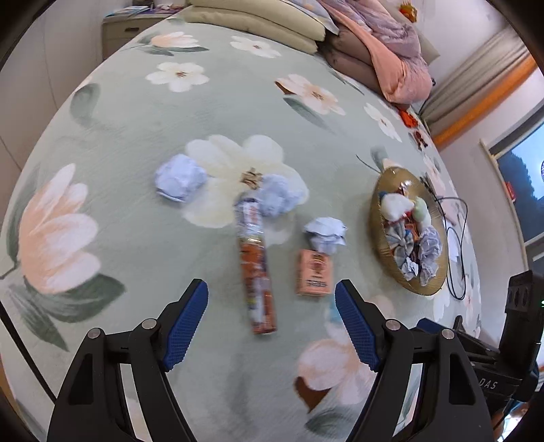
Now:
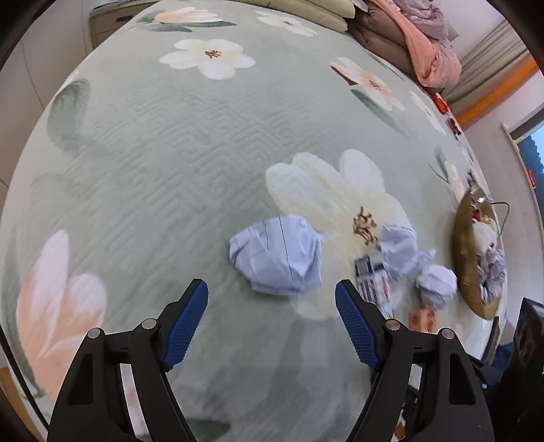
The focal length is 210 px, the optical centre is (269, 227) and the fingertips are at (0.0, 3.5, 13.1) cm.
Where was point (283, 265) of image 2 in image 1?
[175, 178]
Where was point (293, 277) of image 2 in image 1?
[180, 188]
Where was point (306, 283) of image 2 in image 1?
[190, 196]
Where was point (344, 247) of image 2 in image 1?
[229, 188]
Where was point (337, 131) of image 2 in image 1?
[252, 124]
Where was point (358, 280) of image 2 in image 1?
[235, 208]
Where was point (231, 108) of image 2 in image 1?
[179, 109]
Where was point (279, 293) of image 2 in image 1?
[173, 199]
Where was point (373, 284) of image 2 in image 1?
[243, 209]
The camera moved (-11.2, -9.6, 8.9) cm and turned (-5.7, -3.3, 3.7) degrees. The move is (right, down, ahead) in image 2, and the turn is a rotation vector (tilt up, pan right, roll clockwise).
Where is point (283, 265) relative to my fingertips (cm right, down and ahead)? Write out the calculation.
In image 1: (175, 178)
Lens distortion: too large to triangulate
Depth by eye ≈ 13.3 cm
Right of the camera = (x - centre x) × depth / focal length = (283 - 269) × 13.3 / 210 = 0.9 cm
Down from the camera = (y - centre y) × depth / focal length = (265 - 227) × 13.3 / 210 = 2.4 cm
From the fingertips = (right, down, depth) - fingertips = (0.9, 2.4, 13.3) - (0.0, 3.5, 13.1) = (0.9, -1.1, 0.2) cm
Would closing now pinch that exact spot? maybe
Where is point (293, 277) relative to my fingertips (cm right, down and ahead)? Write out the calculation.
In image 1: (180, 188)
Lens distortion: too large to triangulate
Depth by eye ≈ 13.6 cm
Right of the camera = (x - centre x) × depth / focal length = (293 - 269) × 13.6 / 210 = 1.6 cm
Down from the camera = (y - centre y) × depth / focal length = (277 - 227) × 13.6 / 210 = 3.2 cm
From the fingertips = (right, down, depth) - fingertips = (1.6, 3.2, 13.6) - (0.0, 3.5, 13.1) = (1.6, -0.3, 0.5) cm
Would closing now pinch that exact spot? maybe
